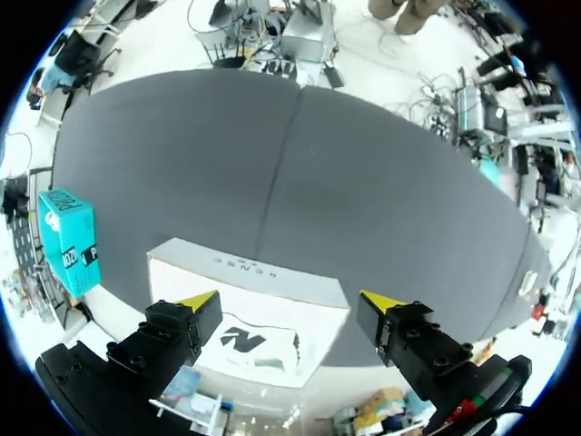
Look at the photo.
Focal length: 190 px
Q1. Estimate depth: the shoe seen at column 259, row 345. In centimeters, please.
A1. About 34.8 centimeters.

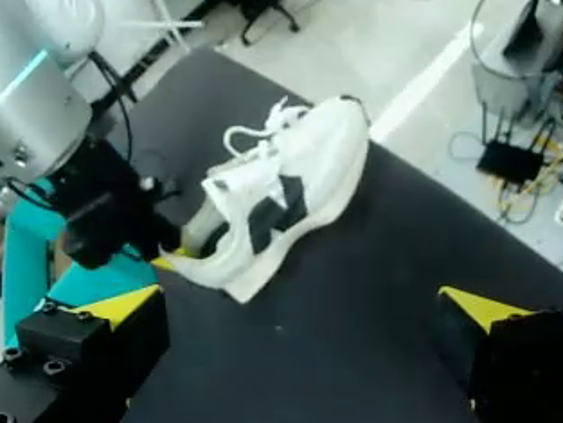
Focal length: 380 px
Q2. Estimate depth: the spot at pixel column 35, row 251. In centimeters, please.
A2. About 78.2 centimeters.

